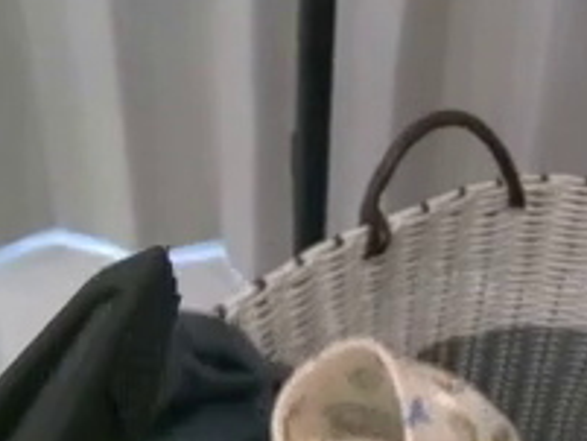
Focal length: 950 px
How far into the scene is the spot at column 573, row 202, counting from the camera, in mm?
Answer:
The depth is 718 millimeters.
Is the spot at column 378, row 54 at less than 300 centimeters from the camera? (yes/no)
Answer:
Yes.
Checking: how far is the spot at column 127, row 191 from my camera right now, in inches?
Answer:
56.3 inches from the camera.
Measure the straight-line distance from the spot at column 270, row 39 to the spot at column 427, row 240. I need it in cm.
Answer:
Approximately 65.0 centimeters.
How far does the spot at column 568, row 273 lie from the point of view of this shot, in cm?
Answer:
Around 74.8 centimeters.
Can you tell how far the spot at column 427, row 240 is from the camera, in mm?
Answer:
I'd say 672 millimeters.
